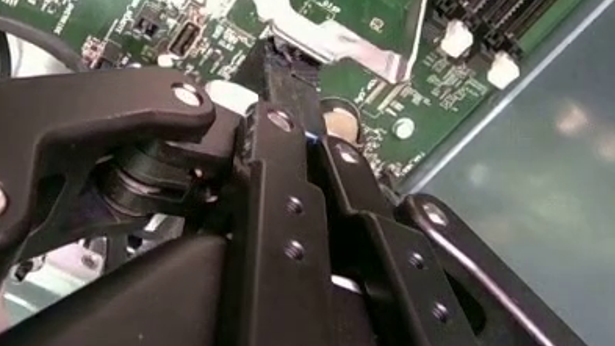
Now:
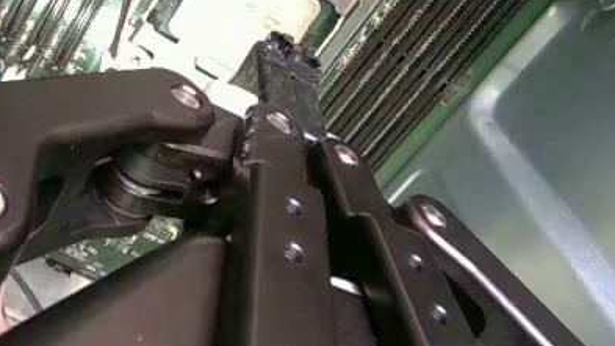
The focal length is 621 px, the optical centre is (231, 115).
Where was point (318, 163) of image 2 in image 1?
on the gripper
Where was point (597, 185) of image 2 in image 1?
out of view
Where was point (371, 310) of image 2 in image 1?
on the gripper
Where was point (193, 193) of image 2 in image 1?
on the gripper
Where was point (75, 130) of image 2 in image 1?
on the gripper
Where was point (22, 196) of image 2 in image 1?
on the gripper
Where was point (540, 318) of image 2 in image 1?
on the gripper
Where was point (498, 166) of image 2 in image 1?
out of view
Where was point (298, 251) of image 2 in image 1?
on the gripper
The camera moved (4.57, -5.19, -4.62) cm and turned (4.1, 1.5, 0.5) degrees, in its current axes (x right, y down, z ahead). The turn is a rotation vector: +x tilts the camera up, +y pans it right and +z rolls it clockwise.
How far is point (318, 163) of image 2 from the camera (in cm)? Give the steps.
Same point in image 1: it moves with the camera, so can't triangulate
Estimated depth ≈ 12.6 cm
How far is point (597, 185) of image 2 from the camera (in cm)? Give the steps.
Same point in image 1: out of view, so can't triangulate
Estimated depth ≈ 17.2 cm
